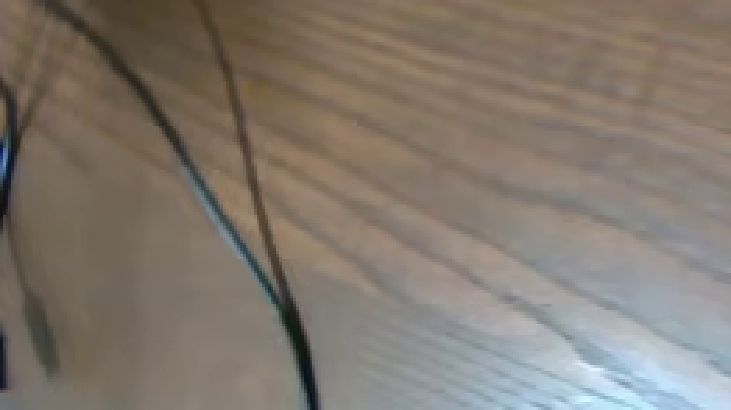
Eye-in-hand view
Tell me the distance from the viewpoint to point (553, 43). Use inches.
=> 11.2 in
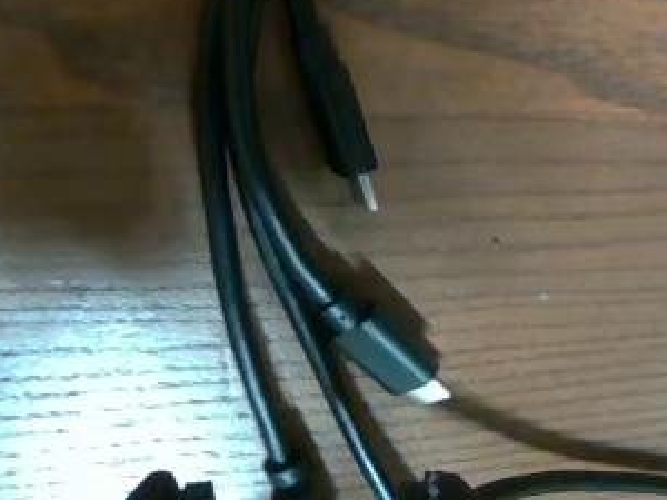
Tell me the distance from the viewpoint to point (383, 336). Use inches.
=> 5.3 in
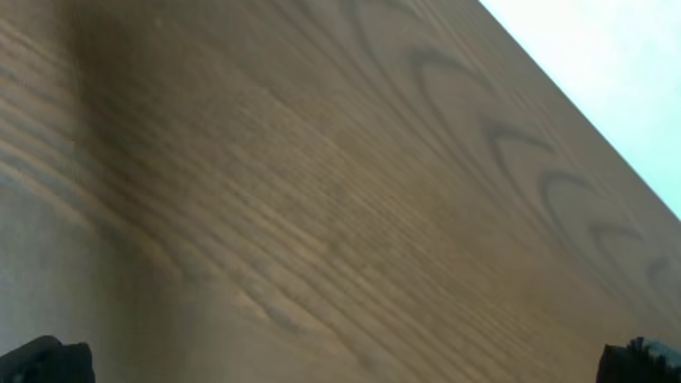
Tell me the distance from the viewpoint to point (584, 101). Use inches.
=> 23.8 in
